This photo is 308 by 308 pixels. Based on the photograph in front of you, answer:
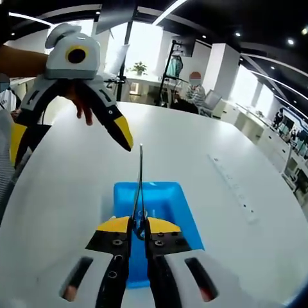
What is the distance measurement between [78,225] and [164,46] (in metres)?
4.28

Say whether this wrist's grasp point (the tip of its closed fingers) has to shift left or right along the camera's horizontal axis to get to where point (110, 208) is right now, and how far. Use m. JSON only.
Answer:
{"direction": "left", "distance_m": 0.071}

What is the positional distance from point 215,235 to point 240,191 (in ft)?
0.66

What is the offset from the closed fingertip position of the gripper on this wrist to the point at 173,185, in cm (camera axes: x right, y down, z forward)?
(4.6, -0.5, 12.6)

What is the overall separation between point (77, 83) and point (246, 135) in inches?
132.85

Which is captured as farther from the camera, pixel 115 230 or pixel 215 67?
pixel 215 67

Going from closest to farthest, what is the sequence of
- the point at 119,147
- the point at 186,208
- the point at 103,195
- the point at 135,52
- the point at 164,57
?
the point at 186,208
the point at 103,195
the point at 119,147
the point at 135,52
the point at 164,57

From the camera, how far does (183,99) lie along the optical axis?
2096 mm

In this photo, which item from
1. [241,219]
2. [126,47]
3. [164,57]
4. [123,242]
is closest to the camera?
[123,242]

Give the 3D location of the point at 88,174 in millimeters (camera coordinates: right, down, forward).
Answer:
(-144, 47, 275)

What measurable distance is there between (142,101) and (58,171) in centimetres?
289.9

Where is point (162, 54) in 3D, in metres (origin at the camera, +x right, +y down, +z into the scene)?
(0.307, -2.828, 3.124)

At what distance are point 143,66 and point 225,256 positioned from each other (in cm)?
336.0

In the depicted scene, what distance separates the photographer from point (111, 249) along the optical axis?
5.8cm

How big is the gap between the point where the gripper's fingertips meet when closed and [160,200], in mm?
144

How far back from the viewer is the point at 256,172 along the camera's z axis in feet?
1.57

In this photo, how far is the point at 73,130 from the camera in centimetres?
39.8

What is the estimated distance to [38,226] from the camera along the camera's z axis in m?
0.15

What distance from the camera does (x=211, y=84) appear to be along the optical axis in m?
3.48

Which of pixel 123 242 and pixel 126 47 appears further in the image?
pixel 126 47

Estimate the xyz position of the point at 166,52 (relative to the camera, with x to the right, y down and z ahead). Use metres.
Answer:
(0.422, -2.894, 3.100)

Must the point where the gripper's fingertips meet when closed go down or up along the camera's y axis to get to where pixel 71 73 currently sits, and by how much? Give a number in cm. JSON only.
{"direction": "up", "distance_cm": 17.4}

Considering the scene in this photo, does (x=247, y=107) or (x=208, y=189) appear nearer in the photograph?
(x=208, y=189)

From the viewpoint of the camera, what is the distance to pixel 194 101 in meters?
2.06

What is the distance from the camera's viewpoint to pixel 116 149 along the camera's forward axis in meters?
0.37

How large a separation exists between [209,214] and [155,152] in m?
0.23

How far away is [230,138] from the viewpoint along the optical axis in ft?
2.29
